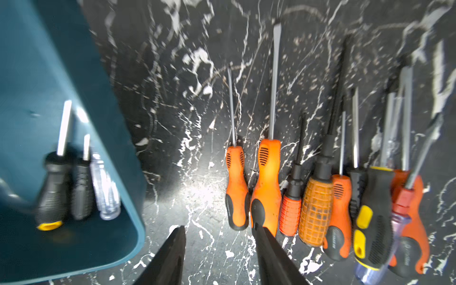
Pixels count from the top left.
Question: To extend this photo's scene beyond the gripper, continuing away from the black-handled screwdriver at (53, 198), should I add canvas on the right or left edge? Return JSON.
Answer: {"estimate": "right"}

Question: From the camera's view, which side of the black-handled screwdriver at (53, 198) should I push, left or right, to slide it toward the orange screwdriver at (338, 239)? Return JSON.
Answer: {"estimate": "left"}

Question: Which side of centre would the orange screwdriver at (338, 239) appear on in a copy of this photo wrongly mirrored left-to-right once, right or left? Return JSON.
Answer: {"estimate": "left"}

